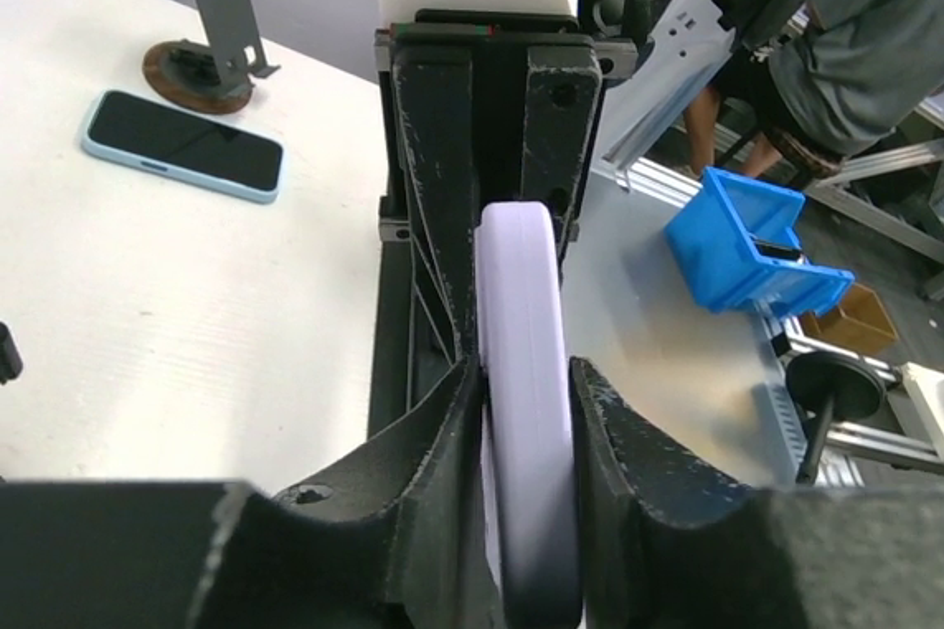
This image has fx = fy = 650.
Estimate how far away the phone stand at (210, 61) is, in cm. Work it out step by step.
Actual span ≈ 10.9 cm
Edge pixels: (180, 105), (251, 4)
Apparent span = √((251 - 180)² + (105 - 4)²) = 123 px
Distance = focal length · actual span / apparent span = 650 · 10.9 / 123 = 57.6 cm
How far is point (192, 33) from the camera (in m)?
0.636
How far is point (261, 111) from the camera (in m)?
0.628
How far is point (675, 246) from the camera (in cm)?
87.7
